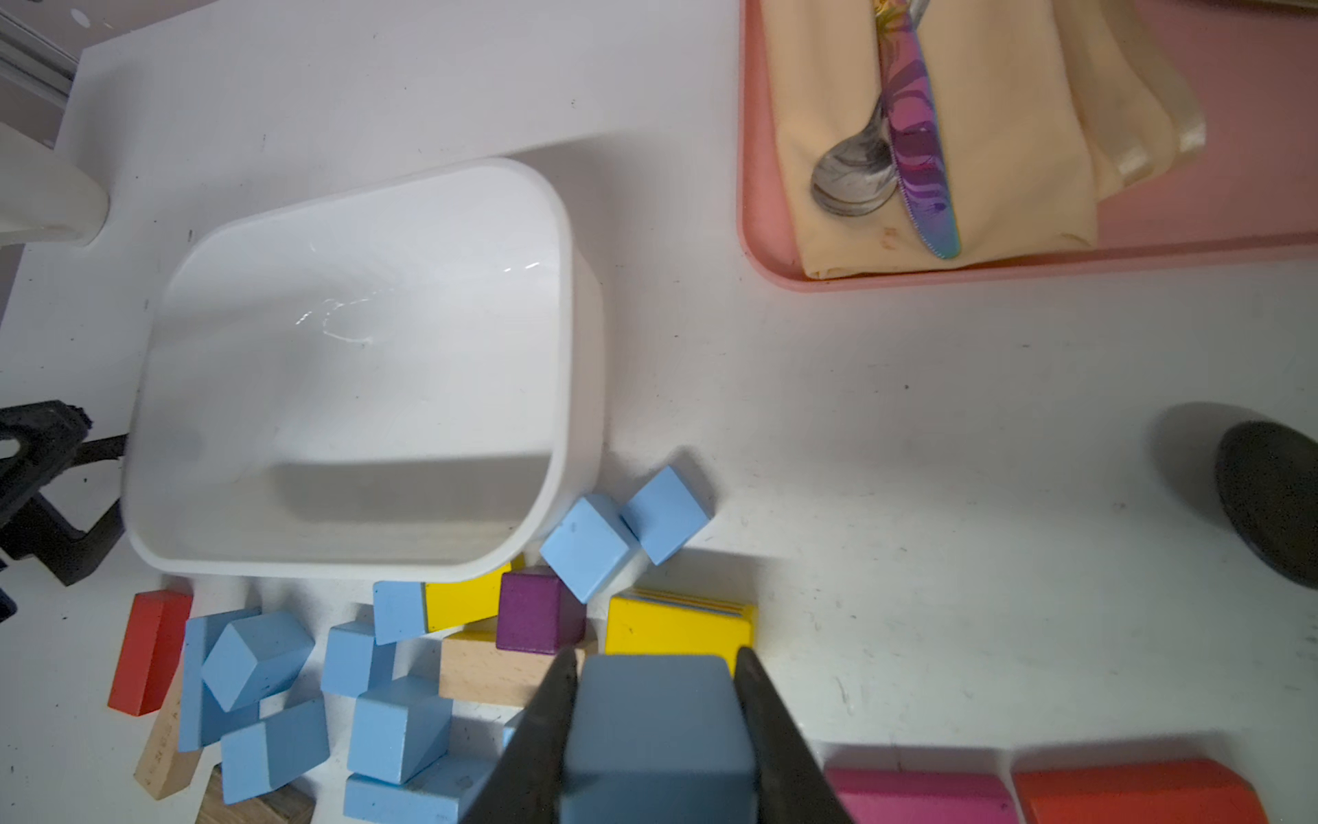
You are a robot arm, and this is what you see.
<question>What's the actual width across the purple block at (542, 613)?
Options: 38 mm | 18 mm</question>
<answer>38 mm</answer>
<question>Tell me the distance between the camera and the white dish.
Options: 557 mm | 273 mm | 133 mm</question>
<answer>273 mm</answer>
